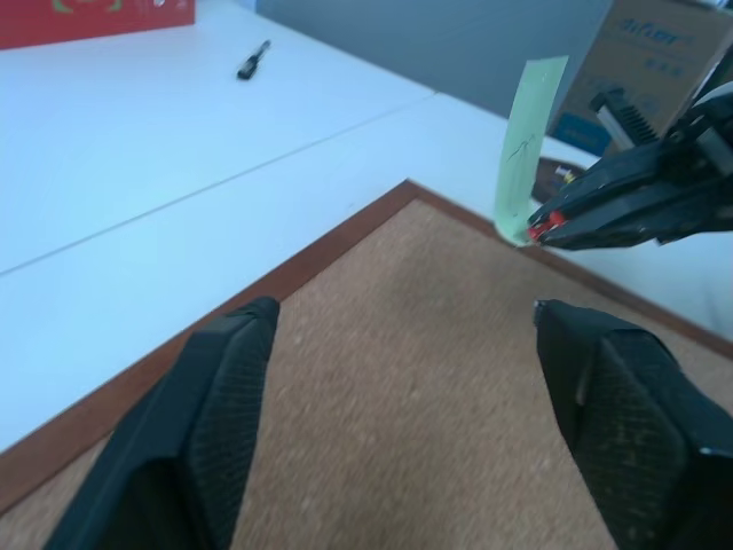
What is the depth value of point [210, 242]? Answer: Measured from the camera, point [210, 242] is 27.3 cm away.
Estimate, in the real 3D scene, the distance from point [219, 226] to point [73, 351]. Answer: As the crow flies, point [219, 226] to point [73, 351] is 11.6 cm.
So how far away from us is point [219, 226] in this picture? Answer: From where the picture was taken, point [219, 226] is about 28.6 cm away.
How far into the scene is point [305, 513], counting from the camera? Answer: Along the camera's viewing axis, point [305, 513] is 15.5 cm out.
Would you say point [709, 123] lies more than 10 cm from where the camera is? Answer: yes
